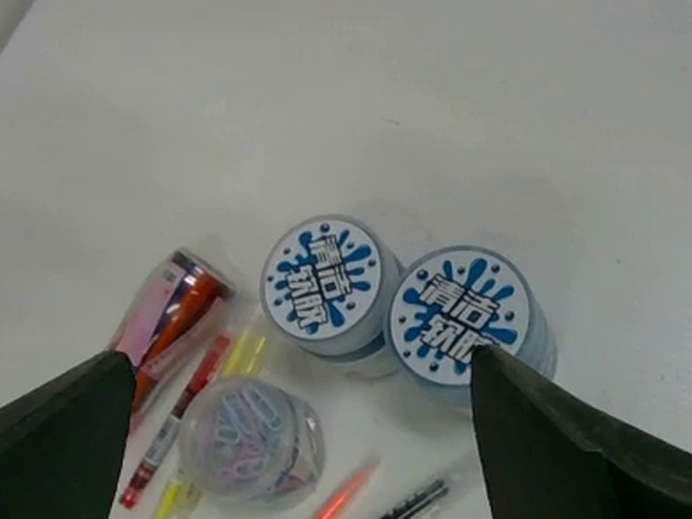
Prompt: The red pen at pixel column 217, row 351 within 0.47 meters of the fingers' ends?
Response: Yes.

